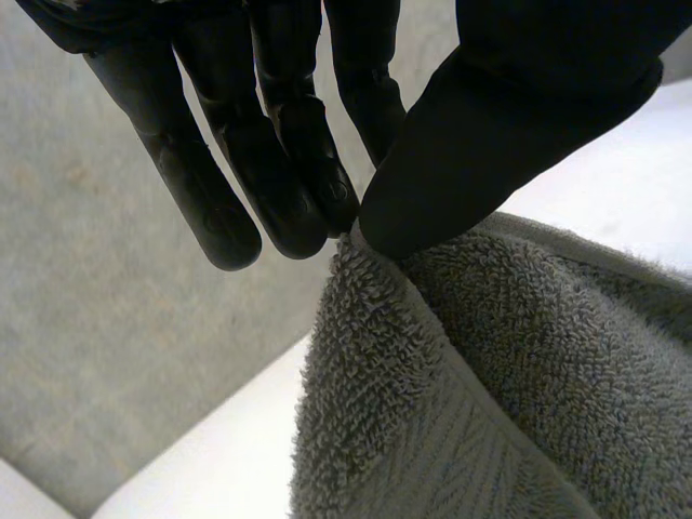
Point x=63, y=325: more than 1.3 meters from the lens or not? Answer yes or no.
No.
Let me know the depth of point x=191, y=260. (in m) Round it.
0.66
Please report the distance between the lens and point x=580, y=182. (in m) Round it.
0.64
Measure how far point x=25, y=156 and point x=287, y=385 are from each other. (in m) Round it.
0.48
Depth to point x=52, y=152, please. (in m) Round it.
0.57
